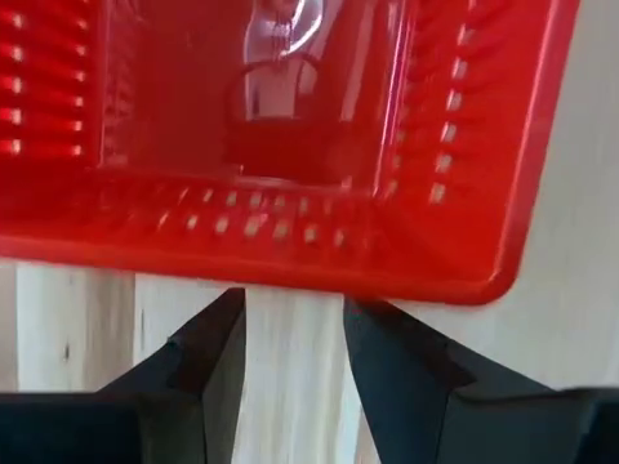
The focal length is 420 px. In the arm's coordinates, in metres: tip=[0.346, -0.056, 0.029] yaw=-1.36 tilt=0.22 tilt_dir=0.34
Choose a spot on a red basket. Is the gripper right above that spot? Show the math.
Red basket: pixel (280, 142)
Where the gripper would land: (294, 273)
Gap right in the picture ≈ -0.005 m
Gap up in the picture ≈ 0.046 m
Picture right, in the arm's axes = (cos(yaw), sin(yaw)) = (cos(-1.36), sin(-1.36)) = (0.209, -0.978)
Picture up, in the arm's axes = (-sin(yaw), cos(yaw)) = (0.978, 0.209)
Move = gap right × picture right + gap up × picture up = -0.005 × (0.209, -0.978) + 0.046 × (0.978, 0.209) = (0.044, 0.015) m
Goal = tip + move = (0.346, -0.056) + (0.044, 0.015) = (0.390, -0.041) m
Distance to move = √(0.044² + 0.015²) = 0.046 m
Lined up (within 0.02 m)? 0.046 ≥ 0.02, so no
